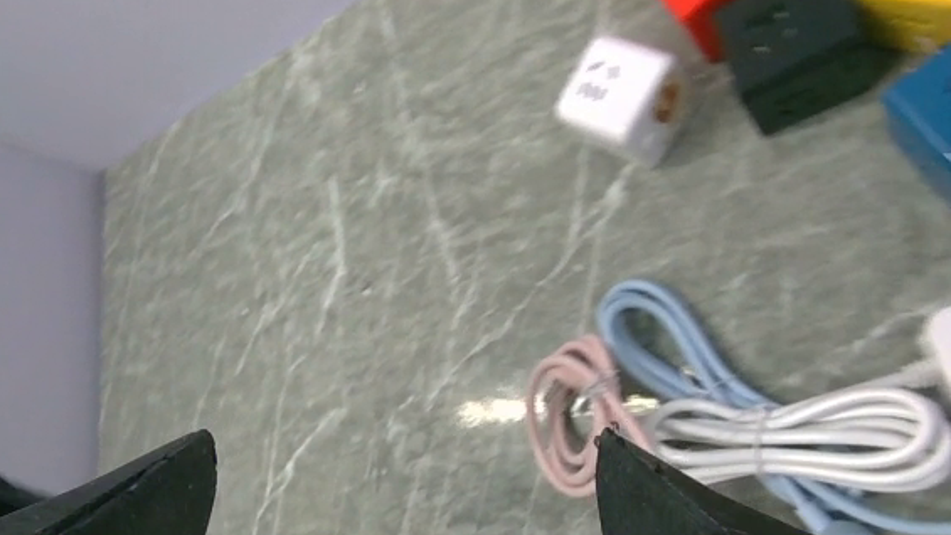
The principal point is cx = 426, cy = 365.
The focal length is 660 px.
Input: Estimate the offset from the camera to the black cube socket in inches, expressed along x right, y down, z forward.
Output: (7.5, -6.1, 13.0)
